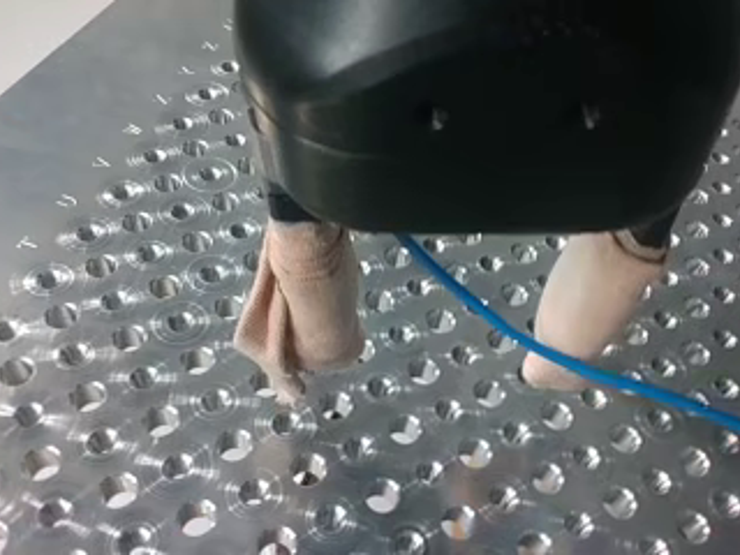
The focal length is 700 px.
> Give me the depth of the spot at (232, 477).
About 18 centimeters.
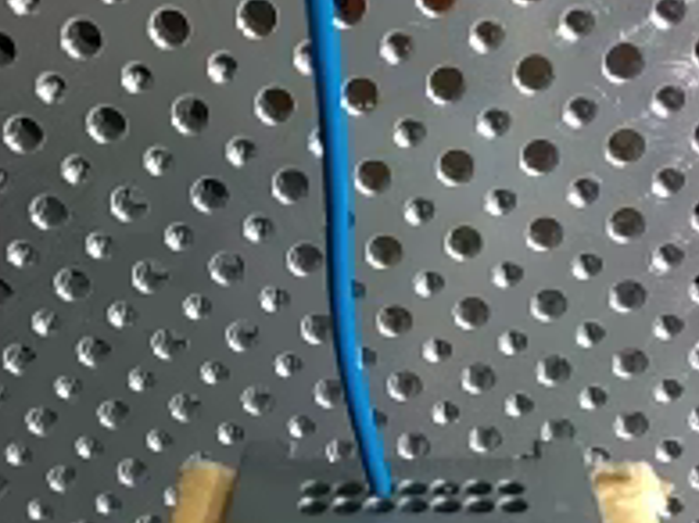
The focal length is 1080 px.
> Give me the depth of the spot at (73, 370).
About 29 centimeters.
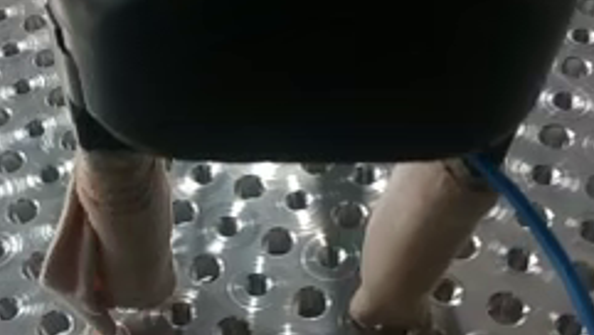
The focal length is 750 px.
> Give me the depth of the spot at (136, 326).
About 18 centimeters.
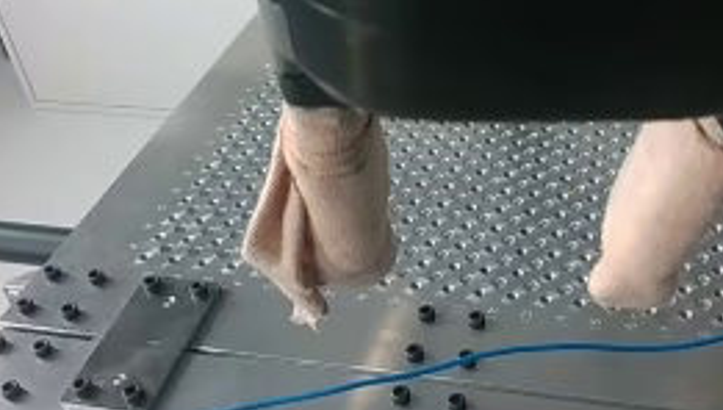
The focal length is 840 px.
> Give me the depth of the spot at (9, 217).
About 178 centimeters.
